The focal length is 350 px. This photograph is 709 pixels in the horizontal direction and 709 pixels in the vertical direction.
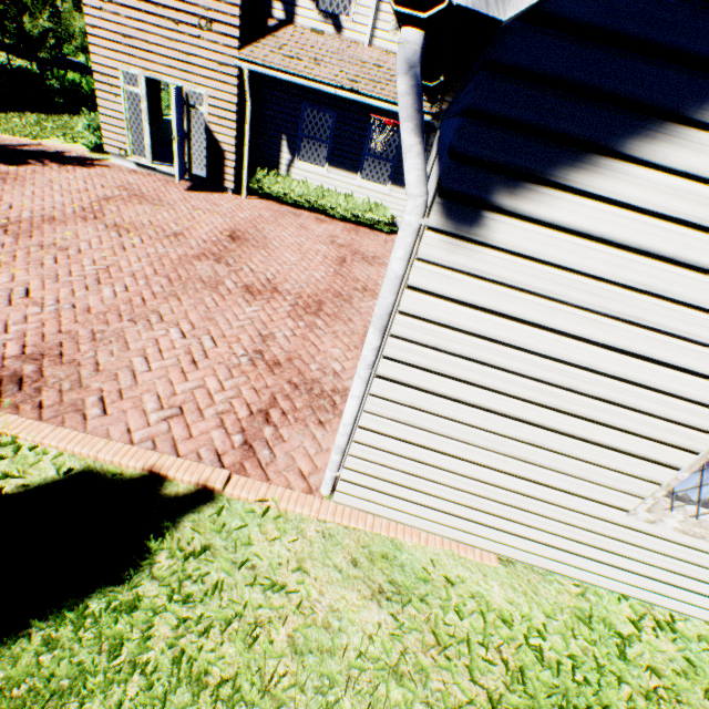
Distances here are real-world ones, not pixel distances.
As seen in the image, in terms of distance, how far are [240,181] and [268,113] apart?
2061 millimetres

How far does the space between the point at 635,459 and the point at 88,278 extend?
23.0ft

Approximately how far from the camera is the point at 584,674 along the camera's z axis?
2.57 metres

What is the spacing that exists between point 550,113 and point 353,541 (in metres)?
3.13

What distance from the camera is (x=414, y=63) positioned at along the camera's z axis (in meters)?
1.52

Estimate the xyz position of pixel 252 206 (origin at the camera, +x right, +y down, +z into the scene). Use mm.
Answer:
(-2983, -4306, 10320)

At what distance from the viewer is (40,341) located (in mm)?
4195

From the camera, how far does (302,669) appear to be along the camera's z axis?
223 cm

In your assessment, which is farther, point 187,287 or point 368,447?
point 187,287

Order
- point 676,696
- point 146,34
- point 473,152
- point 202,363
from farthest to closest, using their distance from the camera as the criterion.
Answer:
point 146,34 → point 202,363 → point 676,696 → point 473,152

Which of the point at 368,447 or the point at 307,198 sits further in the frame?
the point at 307,198

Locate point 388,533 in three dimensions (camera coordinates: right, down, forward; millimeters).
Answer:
(300, 1586, 3143)

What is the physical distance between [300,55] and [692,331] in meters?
10.7

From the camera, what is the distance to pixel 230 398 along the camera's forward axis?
4.12 meters

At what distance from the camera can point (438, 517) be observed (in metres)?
3.07

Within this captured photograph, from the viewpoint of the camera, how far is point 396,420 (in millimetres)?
2561

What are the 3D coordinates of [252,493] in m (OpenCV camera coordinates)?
(-0.92, 1.25, 3.18)

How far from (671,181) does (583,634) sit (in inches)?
127

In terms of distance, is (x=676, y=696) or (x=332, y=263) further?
(x=332, y=263)

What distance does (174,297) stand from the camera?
558 cm

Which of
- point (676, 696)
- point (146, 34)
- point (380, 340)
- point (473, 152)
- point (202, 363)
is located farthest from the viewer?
point (146, 34)

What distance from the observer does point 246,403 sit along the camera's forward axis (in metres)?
4.10

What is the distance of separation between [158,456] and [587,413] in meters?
3.46
